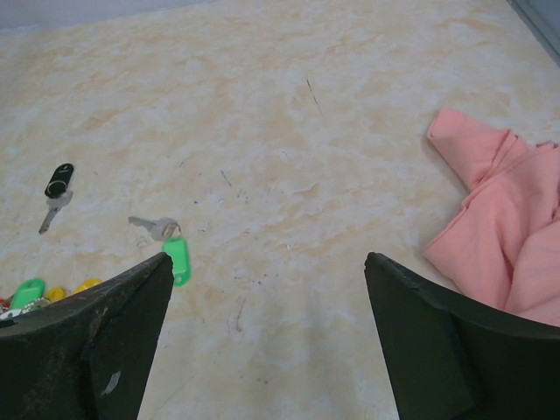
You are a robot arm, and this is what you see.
Input: how much further is pixel x=548, y=172 than pixel x=434, y=319 from the cam
[millimetres] Spell it out.
Output: one hundred sixty-five millimetres
Input: In three-dimensional space, how far apart are pixel x=85, y=392 and pixel x=197, y=34, in millimetres? Spell it out.
Output: five hundred thirty-one millimetres
Input: Which is more close to camera, pixel x=85, y=392 or pixel x=316, y=205?
Output: pixel x=85, y=392
Input: How distant is pixel x=302, y=297 from pixel x=316, y=205, in millimetres? Spell it out.
Output: eighty-nine millimetres
Input: I need to know: is pixel x=36, y=304 over 500 millimetres from the camera? Yes or no?
Output: no
